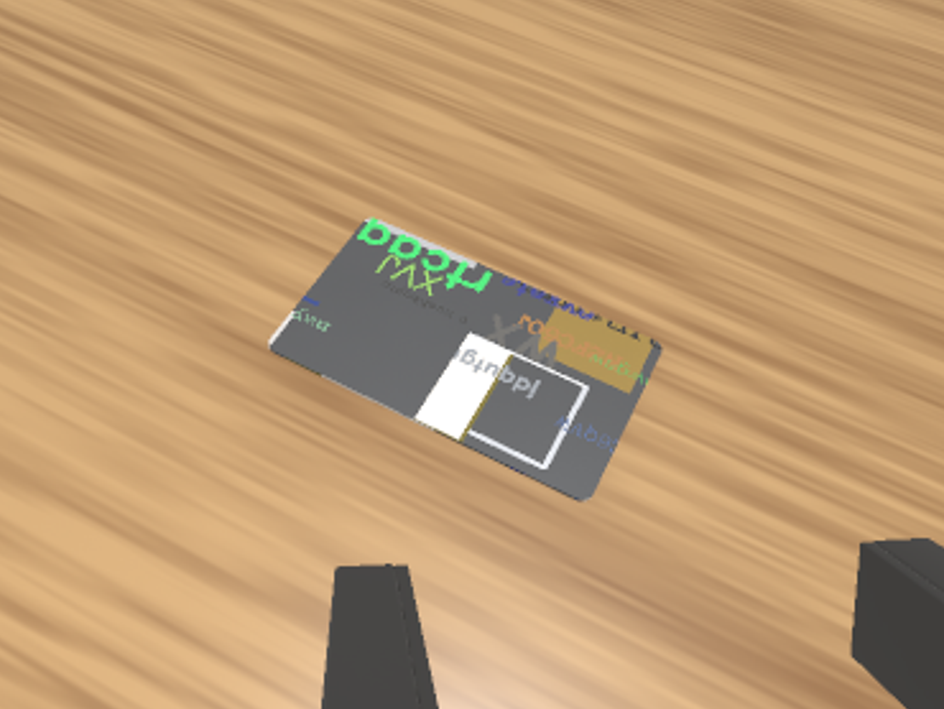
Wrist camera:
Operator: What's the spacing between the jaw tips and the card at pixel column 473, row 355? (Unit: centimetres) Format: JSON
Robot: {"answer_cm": 12.2}
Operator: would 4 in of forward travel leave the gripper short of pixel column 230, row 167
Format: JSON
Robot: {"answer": true}
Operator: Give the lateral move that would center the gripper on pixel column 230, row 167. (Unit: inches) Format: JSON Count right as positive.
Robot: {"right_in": -2.6}
